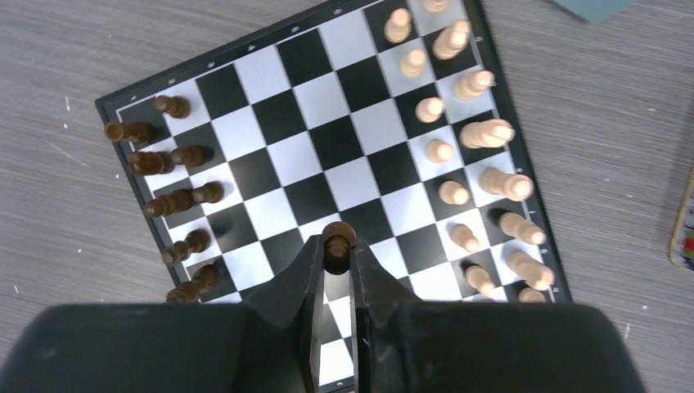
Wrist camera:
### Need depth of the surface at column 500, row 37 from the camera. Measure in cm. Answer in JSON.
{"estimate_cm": 25.3}

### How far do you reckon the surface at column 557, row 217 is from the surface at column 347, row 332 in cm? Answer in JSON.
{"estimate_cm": 18.4}

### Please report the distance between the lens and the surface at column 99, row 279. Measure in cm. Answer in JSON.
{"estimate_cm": 29.5}

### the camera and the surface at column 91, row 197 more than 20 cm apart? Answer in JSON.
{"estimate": true}

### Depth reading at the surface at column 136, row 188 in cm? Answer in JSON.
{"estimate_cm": 26.6}

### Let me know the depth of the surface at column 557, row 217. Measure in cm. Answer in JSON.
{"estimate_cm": 26.9}

